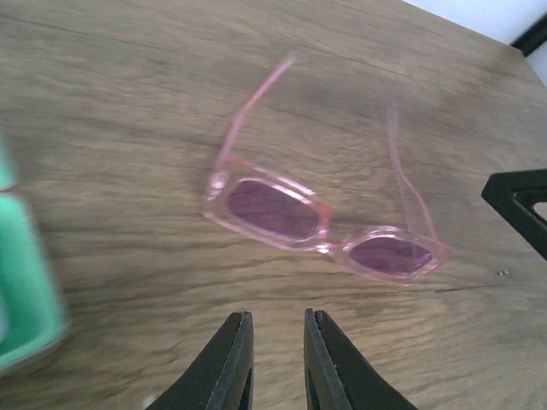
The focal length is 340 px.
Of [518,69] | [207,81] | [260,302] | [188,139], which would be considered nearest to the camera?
[260,302]

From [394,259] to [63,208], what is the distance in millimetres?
198

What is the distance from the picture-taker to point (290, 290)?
0.19 m

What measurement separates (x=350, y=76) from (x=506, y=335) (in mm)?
249

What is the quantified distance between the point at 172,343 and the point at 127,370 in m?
0.02

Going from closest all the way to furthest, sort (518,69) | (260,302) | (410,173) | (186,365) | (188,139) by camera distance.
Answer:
(186,365), (260,302), (188,139), (410,173), (518,69)

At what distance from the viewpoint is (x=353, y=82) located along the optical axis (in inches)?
12.42

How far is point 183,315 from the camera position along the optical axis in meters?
0.16

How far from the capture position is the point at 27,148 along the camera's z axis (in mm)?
165

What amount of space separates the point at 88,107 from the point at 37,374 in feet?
0.44

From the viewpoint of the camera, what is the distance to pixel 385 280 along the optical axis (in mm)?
217

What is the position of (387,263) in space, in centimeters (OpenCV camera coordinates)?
(7.7, 3.9, 22.5)

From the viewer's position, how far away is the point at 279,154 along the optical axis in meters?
0.23

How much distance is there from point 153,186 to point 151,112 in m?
0.05

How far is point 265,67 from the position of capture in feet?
0.89

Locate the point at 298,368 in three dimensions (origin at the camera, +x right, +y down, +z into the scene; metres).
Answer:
(0.013, 0.082, 0.168)

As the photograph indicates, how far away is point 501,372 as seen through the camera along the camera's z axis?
220 mm

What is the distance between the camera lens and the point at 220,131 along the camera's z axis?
22.0 centimetres

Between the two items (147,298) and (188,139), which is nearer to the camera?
(147,298)

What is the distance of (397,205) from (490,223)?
0.11 meters

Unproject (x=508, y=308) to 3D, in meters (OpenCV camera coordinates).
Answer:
(0.180, 0.079, 0.253)

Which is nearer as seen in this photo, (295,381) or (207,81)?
(295,381)

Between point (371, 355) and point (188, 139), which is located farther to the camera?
point (188, 139)
